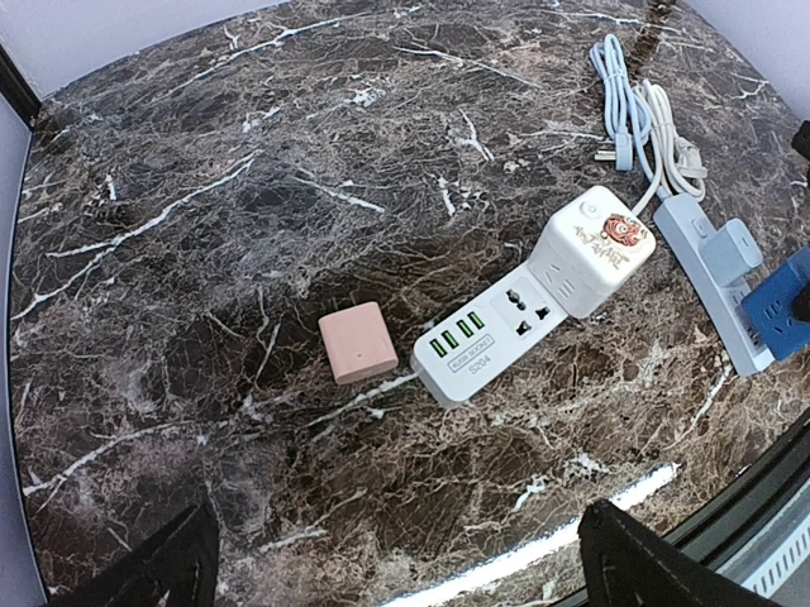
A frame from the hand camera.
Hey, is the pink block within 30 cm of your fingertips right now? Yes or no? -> Yes.
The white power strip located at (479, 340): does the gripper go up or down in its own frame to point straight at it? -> down
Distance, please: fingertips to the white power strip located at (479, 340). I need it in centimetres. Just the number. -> 18.9
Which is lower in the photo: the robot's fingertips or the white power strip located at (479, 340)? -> The robot's fingertips.
